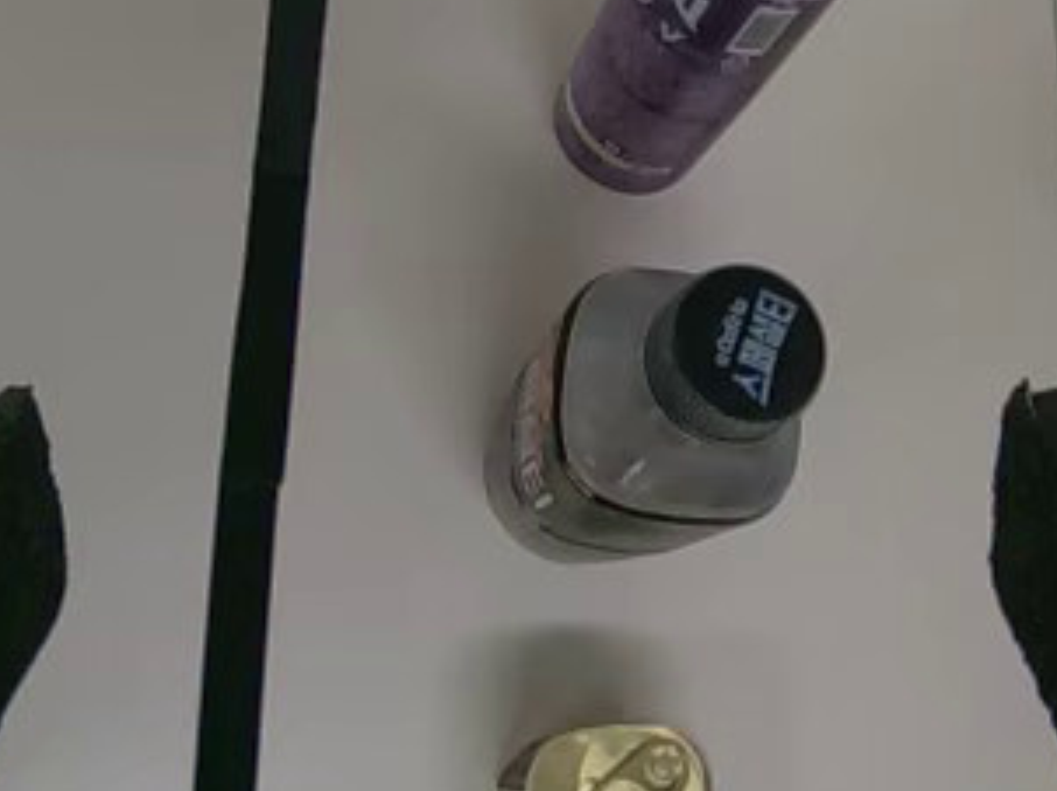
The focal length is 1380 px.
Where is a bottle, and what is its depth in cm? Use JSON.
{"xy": [649, 432], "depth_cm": 33.7}
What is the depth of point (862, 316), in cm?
51.8
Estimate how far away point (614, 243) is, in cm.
49.7
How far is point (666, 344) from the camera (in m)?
0.314
